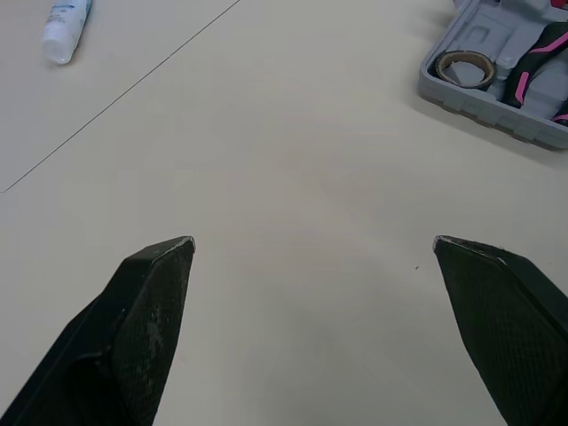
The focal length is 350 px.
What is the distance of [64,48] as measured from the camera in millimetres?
314

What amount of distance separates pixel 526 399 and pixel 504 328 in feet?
0.042

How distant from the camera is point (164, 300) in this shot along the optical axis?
3.02 inches

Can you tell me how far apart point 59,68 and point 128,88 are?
0.267ft

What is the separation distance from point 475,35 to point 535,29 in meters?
0.047

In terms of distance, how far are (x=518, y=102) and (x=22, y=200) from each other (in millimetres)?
366

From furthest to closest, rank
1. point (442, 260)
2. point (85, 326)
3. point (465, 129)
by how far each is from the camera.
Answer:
point (465, 129) > point (442, 260) > point (85, 326)

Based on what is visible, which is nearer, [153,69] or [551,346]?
[551,346]

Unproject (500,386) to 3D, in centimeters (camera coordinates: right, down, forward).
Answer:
(4.5, 3.6, 7.1)

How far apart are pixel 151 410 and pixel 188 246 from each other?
0.041 m

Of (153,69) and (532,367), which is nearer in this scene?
(532,367)

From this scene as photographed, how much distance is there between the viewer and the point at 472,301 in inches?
3.23

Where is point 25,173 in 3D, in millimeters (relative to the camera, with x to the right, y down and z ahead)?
(-206, -32, 270)

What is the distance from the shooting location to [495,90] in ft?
0.824

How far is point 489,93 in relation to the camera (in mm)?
251

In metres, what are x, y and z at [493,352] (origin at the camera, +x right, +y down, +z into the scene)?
(0.044, 0.030, 0.074)

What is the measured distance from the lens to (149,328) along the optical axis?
6.8 cm

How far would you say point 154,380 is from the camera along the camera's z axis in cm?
7.0

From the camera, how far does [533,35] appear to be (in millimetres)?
269

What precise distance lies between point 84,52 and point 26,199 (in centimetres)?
15.7

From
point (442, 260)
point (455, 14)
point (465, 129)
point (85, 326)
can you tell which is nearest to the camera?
point (85, 326)

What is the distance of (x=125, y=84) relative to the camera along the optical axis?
0.304 m

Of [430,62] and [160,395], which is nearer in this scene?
[160,395]
